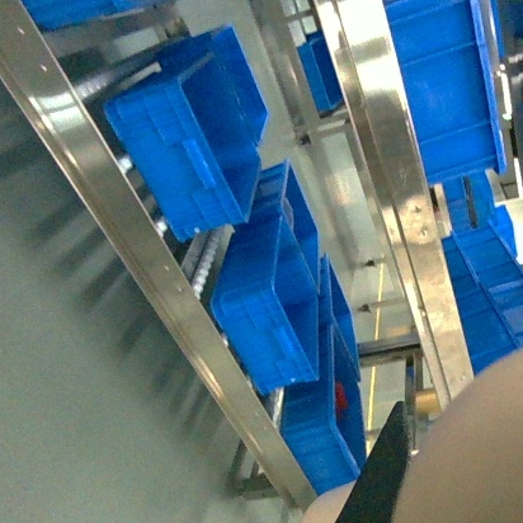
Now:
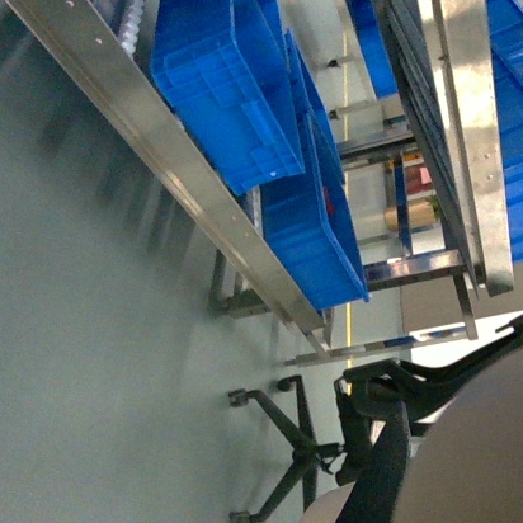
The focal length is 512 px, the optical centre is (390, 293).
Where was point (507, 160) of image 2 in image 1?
hidden
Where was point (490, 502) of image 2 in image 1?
on the gripper
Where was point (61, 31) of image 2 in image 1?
[155, 283]
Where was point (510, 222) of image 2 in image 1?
hidden
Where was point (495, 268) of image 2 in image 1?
hidden
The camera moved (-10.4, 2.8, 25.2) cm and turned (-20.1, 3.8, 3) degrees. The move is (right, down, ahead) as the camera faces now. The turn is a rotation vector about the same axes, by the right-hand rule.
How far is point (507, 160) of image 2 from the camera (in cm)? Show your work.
Match in image 1: hidden, so can't triangulate
Depth by eye ~ 112.9 cm
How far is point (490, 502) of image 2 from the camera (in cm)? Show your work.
Match in image 1: it moves with the camera, so can't triangulate
Depth by eye ~ 7.3 cm
